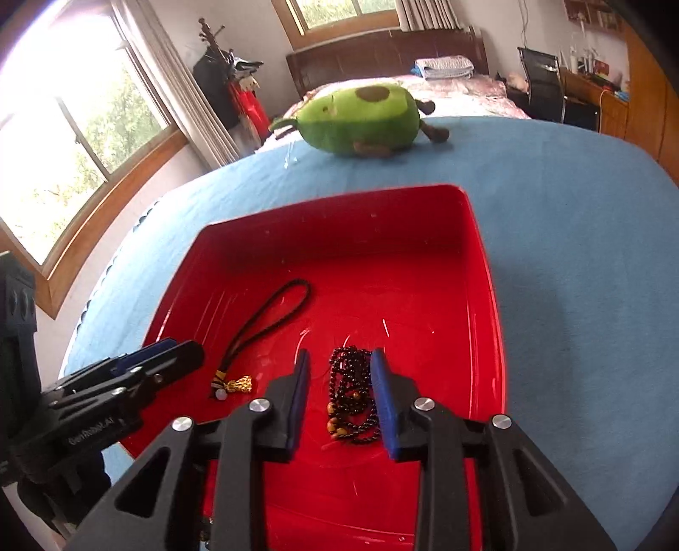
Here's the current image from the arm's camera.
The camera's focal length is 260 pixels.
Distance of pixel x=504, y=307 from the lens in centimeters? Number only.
17.0
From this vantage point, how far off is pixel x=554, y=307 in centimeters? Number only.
15.3
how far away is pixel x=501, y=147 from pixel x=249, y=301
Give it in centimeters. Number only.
39.0
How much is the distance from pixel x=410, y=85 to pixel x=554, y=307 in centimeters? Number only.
204.4
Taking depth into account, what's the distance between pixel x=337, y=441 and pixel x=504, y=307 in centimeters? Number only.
15.6
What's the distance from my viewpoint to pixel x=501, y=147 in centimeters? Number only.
28.1
